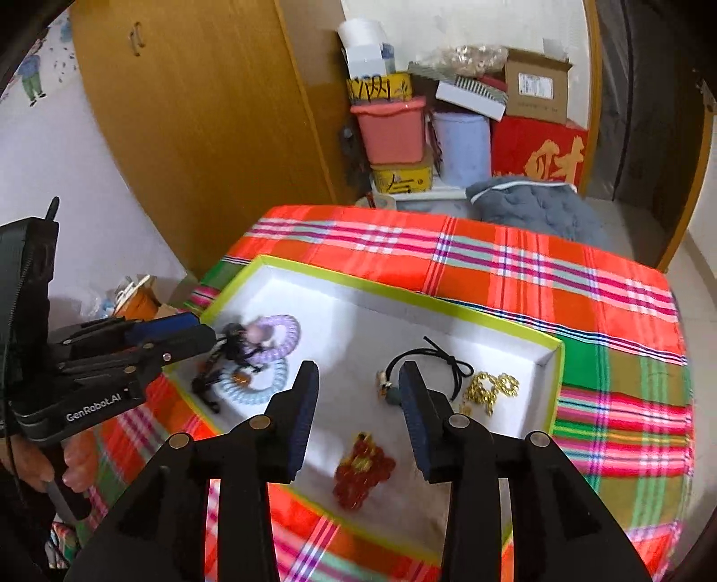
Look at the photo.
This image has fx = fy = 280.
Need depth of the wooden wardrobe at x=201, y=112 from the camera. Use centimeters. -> around 49.5 cm
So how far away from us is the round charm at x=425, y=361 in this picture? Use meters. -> around 0.193 m
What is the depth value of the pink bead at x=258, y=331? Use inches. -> around 8.6 in
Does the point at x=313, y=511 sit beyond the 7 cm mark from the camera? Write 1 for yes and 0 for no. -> 1
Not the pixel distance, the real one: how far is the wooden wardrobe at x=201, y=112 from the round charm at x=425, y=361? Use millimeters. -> around 750 mm
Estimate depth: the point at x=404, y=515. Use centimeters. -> around 12.7 cm
